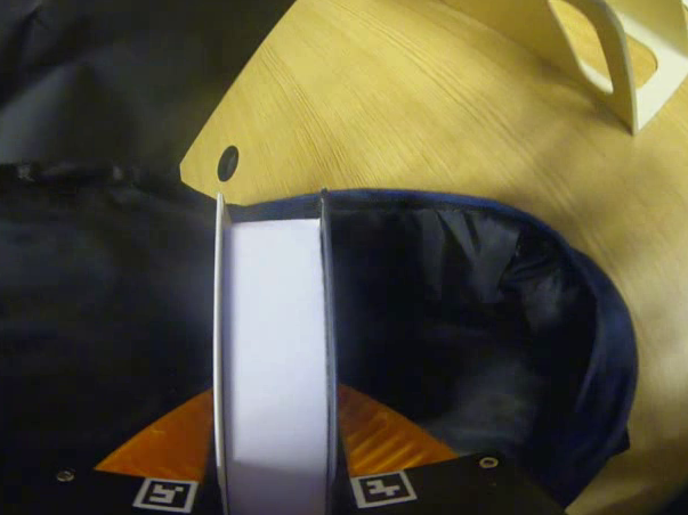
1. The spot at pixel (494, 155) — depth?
roughly 23.0 cm
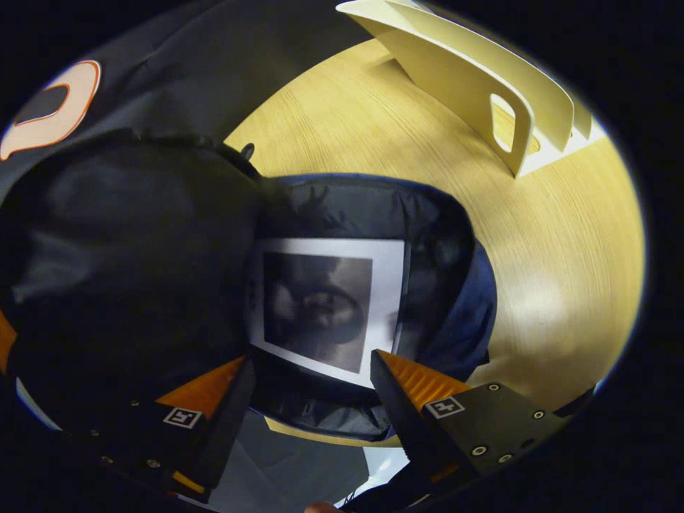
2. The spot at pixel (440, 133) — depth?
roughly 22.1 cm
